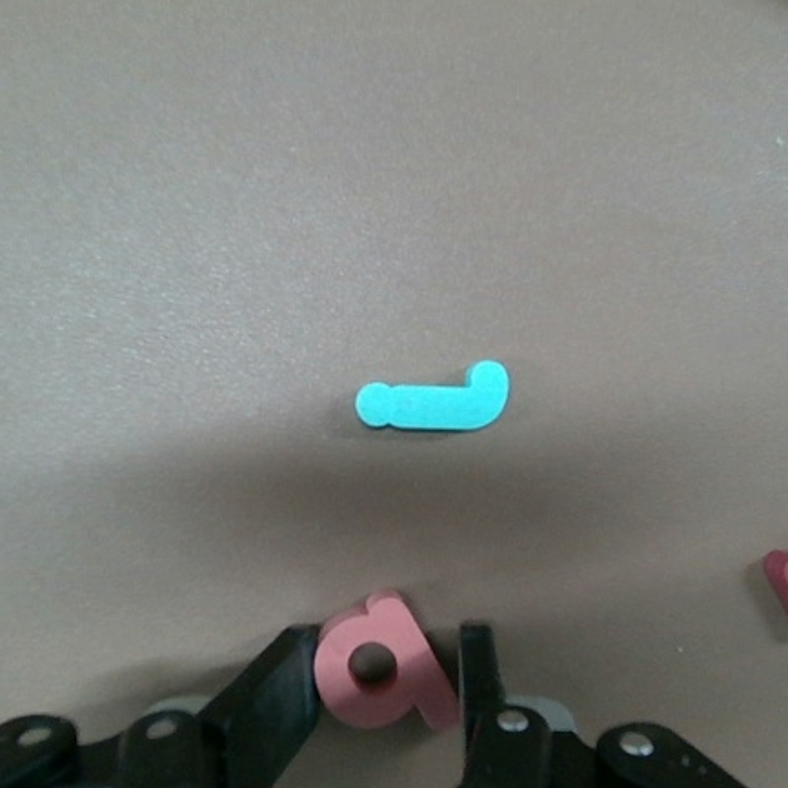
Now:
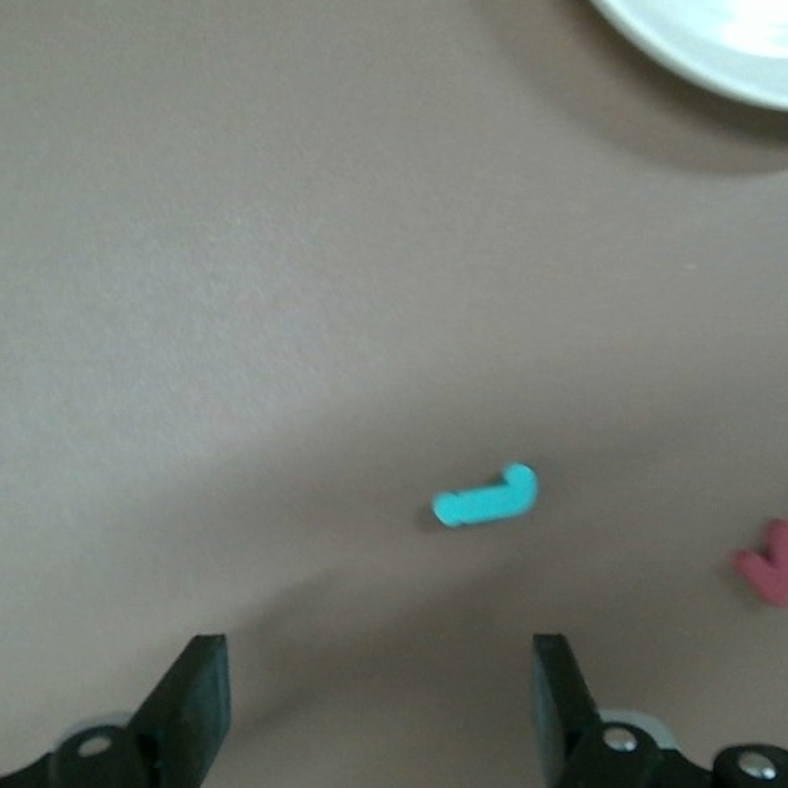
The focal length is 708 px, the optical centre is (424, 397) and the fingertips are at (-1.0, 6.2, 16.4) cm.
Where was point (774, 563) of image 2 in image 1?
out of view
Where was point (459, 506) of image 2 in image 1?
[392, 403]
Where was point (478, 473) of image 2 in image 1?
[432, 366]
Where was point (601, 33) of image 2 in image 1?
out of view
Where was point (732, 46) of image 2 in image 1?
out of view
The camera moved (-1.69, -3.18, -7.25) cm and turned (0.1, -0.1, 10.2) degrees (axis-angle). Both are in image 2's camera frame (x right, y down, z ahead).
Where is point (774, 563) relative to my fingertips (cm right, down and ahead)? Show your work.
Match in image 1: out of view, so can't triangulate
Depth by eye ≈ 24.0 cm
Right of the camera ≈ 12.0 cm
Down from the camera ≈ 5.7 cm
Offset = (right, down, depth) − fingertips = (12.0, 5.7, 24.0) − (-1.0, 6.2, 16.4) = (13.0, -0.5, 7.6) cm
Between the fingers? no
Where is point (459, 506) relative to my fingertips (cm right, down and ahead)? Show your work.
Match in image 1: (392, 403)
Lens distortion: small
With the camera's turn undone = (392, 403) rotated by (-0.1, 0.1, -10.2) degrees = (395, 410)
Disparity in y = 410 − 506 = -96 px
Pixels from centre = 410 − 397 = 13 px
Depth = (focal length × move down − pixels from centre × move ahead) / disparity = (708 × (-3.18) − 13 × (-7.25)) / (-96) = (-2251.44 − (-94.25)) / (-96) = -2157.19 / (-96) = 22.5 cm
Right of the camera = (x − centre x) × depth / focal length = (459 − 424) × 22.5 / 708 = 1.1 cm
Down from the camera = (y − centre y) × depth / focal length = (506 − 397) × 22.5 / 708 = 3.5 cm
Offset = (right, down, depth) − fingertips = (1.1, 3.5, 22.5) − (-1.0, 6.2, 16.4) = (2.1, -2.7, 6.1) cm
Between the fingers? no
